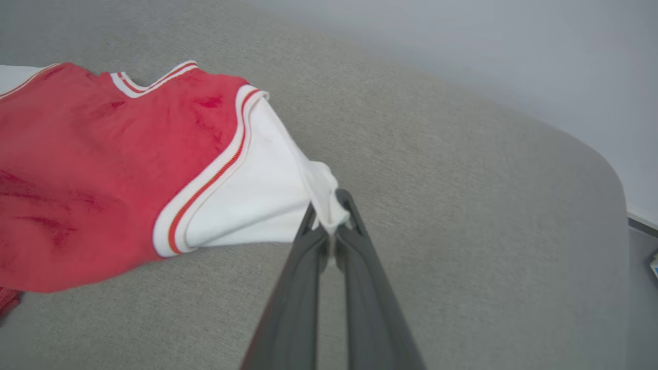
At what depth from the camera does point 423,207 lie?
10.53 inches

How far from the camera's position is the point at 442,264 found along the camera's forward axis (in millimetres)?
253

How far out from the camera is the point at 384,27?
1.432 feet

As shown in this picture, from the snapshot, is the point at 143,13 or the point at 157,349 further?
the point at 143,13

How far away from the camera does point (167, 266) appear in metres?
0.225

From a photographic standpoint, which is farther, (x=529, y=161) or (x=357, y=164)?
(x=529, y=161)

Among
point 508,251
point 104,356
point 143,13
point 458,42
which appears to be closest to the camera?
point 104,356

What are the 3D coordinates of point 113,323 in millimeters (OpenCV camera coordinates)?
(-192, 126, 213)

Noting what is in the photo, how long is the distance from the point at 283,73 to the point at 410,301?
28.7cm

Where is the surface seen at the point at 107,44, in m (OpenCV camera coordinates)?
(-0.263, -0.164, 0.285)

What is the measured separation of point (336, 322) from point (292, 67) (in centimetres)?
28.6

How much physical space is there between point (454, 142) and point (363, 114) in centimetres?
11.6

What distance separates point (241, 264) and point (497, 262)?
263 millimetres

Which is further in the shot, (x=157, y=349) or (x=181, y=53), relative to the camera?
(x=181, y=53)

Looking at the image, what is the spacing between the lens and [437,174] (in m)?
0.283

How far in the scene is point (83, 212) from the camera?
196 millimetres

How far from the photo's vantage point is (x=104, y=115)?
22.5 cm

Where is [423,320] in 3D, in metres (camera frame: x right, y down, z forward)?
(0.092, 0.132, 0.236)

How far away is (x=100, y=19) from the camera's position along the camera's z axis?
11.72 inches

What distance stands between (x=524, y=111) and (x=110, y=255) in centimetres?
66.8

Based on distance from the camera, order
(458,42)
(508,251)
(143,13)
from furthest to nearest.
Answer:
(458,42) > (143,13) > (508,251)

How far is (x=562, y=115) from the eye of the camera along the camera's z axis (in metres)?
0.464

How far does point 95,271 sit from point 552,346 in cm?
44.3
